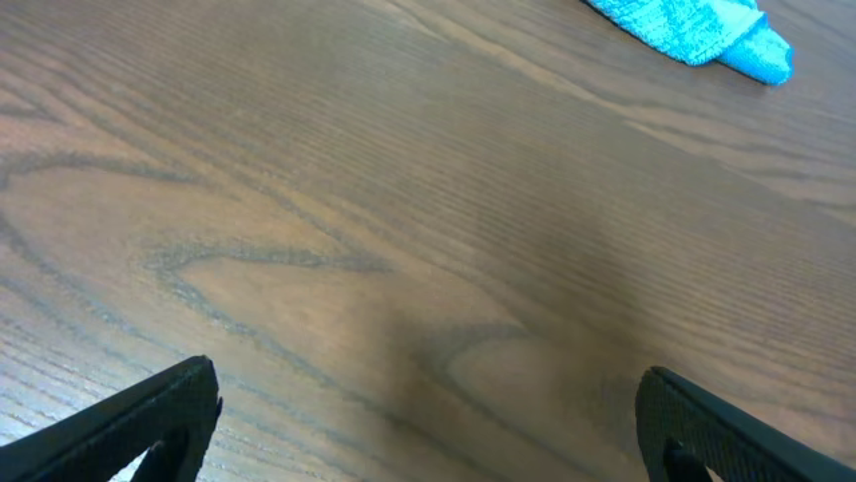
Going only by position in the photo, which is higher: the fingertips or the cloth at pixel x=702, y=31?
the cloth at pixel x=702, y=31
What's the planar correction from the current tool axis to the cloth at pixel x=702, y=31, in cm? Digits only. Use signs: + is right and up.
[22.1, 8.0]
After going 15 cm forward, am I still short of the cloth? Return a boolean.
true
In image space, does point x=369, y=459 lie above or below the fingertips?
below
